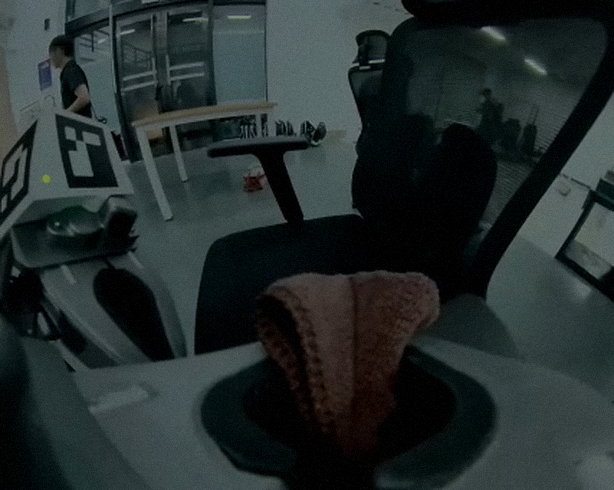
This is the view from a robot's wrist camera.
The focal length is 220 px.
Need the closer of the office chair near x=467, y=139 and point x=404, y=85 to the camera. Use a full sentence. Looking at the office chair near x=467, y=139 and point x=404, y=85, what sits nearer the lens is the office chair near x=467, y=139.
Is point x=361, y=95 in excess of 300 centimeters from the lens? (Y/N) N
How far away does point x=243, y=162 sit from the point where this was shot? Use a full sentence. Seen from the camera, point x=243, y=162 lies at a depth of 268.0 centimeters.
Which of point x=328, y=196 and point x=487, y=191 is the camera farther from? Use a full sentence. Between point x=328, y=196 and point x=487, y=191, the object deeper in the scene is point x=328, y=196.
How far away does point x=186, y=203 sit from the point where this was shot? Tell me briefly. The range from the camera to point x=186, y=203 is 185.0 centimeters.
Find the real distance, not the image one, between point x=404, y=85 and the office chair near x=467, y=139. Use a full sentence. The real-world distance between point x=404, y=85 and the office chair near x=467, y=139 is approximately 22.2 centimeters.
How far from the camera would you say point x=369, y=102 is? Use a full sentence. The distance between the camera and point x=369, y=102 comes out to 118.3 centimeters.
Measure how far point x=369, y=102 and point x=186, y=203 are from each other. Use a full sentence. Measured in 3D, the distance from point x=369, y=102 to point x=186, y=203 is 168.7 centimeters.
